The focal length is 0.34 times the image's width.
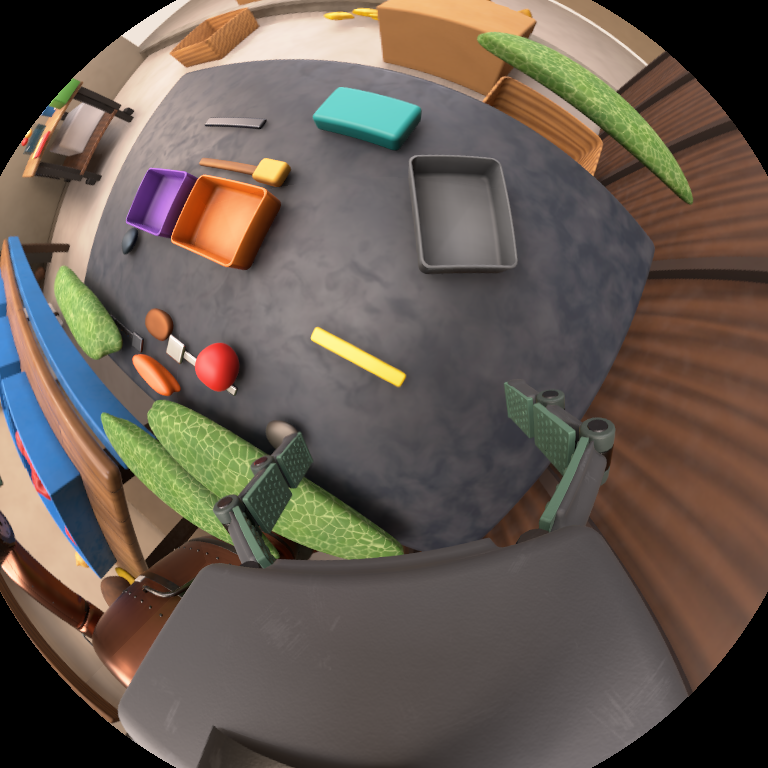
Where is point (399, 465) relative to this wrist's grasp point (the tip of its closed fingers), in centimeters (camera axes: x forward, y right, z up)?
(17.2, 0.8, -8.2)

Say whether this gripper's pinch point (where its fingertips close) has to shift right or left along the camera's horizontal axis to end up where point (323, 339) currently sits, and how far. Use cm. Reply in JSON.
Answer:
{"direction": "left", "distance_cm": 8.1}

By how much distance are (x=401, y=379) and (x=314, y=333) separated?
0.113 m

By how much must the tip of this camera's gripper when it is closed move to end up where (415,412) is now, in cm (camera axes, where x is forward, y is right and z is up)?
(15.0, 2.6, -0.7)

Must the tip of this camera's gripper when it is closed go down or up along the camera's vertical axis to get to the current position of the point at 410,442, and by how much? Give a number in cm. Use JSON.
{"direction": "down", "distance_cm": 4.7}

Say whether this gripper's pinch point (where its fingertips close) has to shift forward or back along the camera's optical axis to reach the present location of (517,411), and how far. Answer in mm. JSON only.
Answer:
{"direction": "back", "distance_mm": 27}

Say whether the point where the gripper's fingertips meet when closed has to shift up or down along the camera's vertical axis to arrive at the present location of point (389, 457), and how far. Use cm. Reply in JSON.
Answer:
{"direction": "down", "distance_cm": 7.0}

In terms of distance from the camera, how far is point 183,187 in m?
0.213

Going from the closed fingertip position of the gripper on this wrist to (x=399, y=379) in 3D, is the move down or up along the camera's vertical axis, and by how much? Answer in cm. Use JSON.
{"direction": "up", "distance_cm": 3.2}

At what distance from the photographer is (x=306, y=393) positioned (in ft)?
1.052

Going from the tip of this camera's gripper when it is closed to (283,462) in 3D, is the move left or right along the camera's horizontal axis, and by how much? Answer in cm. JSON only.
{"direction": "left", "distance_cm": 7.2}

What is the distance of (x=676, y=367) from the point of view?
24.5cm

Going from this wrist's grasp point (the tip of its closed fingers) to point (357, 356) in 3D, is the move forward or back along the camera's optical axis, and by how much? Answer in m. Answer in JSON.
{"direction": "forward", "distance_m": 0.127}

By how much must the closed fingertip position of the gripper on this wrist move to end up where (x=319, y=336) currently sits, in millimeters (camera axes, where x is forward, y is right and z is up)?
(123, -86, 81)

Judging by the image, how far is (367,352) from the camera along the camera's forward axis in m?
0.302

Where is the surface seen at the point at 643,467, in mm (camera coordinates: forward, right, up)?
(255, 410, -132)

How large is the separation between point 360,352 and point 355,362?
0.013 metres

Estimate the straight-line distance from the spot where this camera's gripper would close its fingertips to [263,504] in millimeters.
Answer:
97

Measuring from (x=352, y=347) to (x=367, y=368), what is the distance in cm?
2.9

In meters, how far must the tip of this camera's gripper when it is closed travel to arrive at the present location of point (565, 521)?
0.121
